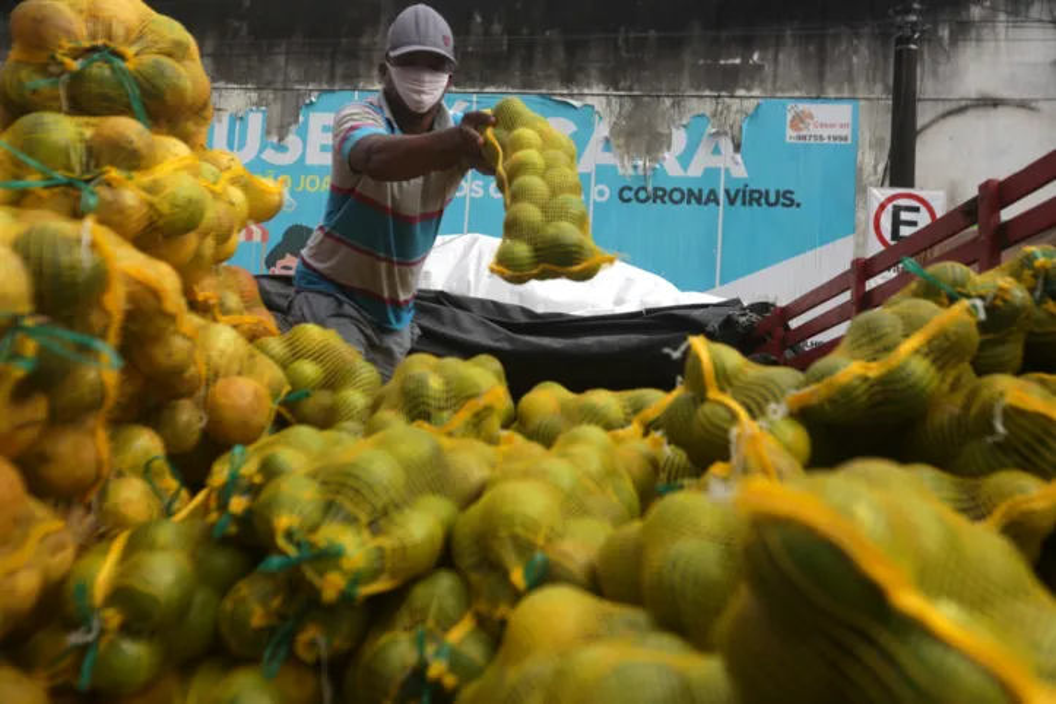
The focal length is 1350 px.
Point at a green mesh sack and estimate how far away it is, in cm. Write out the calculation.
Position in the image: (368, 511)
Edge pixels: (263, 564), (494, 453)
Size in pixels = √((494 - 263)² + (564 - 453)²) = 256 px
True size ≈ 43.2 cm
Distance from the camera = focal length × true size / size in pixels = 1350 × 43.2 / 256 = 227.8 cm
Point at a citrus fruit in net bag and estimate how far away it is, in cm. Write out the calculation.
Position in the image: (539, 200)
Edge pixels: (513, 98), (561, 276)
Size in pixels = √((561 - 513)² + (276 - 98)²) = 184 px
True size ≈ 41.5 cm
Distance from the camera = focal length × true size / size in pixels = 1350 × 41.5 / 184 = 304.5 cm
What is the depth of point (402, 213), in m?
3.608
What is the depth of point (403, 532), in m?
2.261
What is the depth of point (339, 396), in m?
2.967
